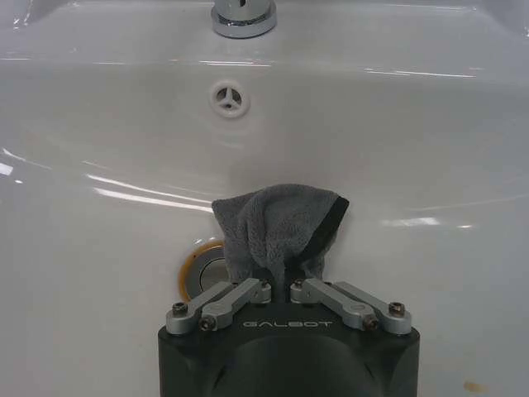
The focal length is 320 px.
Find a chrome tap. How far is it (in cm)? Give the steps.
Pixel: (244, 16)
Edges: (212, 19), (276, 19)
Size in the image = 276 - 212 = 64 px
Physical size ≈ 4.6 cm
Depth = focal length * physical size / size in the image = 320 * 4.6 / 64 = 23.0 cm
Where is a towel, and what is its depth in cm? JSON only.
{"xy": [279, 231], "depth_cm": 18.7}
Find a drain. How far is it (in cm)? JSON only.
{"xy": [199, 270], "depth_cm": 25.6}
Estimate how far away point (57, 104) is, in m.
0.246
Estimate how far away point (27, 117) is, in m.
0.253
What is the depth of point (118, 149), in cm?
26.2
